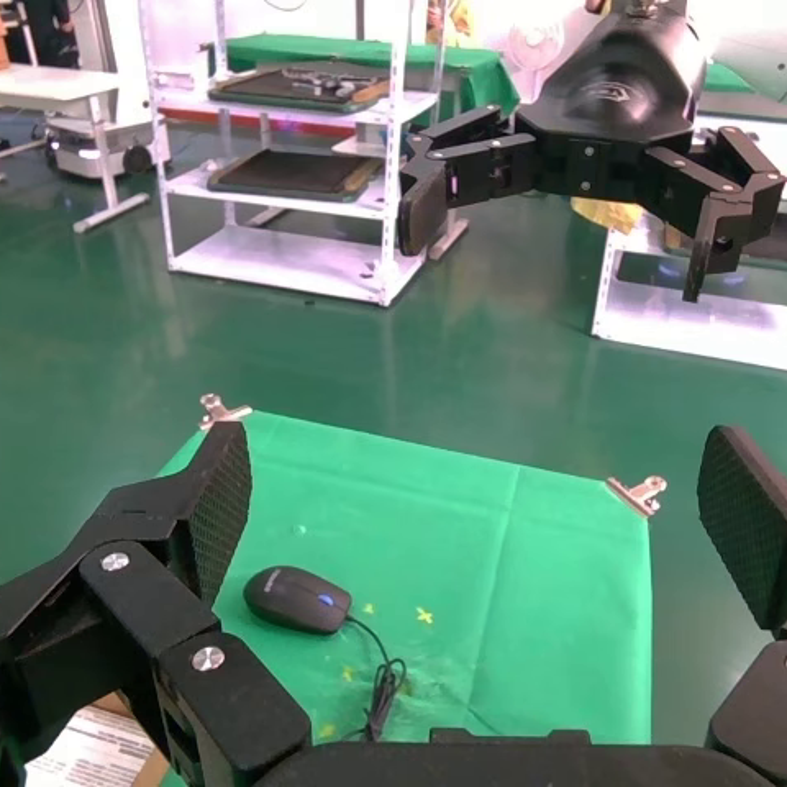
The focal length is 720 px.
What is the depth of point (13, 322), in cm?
233.9
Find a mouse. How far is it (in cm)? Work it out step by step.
Location: (292, 597)
Endpoints: (247, 583), (345, 616)
Apparent size = sqrt((345 - 247)^2 + (616 - 583)^2) = 103 px
Real size ≈ 9.9 cm
Depth = focal length * real size / apparent size = 720 * 9.9 / 103 = 69.2 cm
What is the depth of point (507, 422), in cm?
202.6
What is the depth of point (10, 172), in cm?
355.8
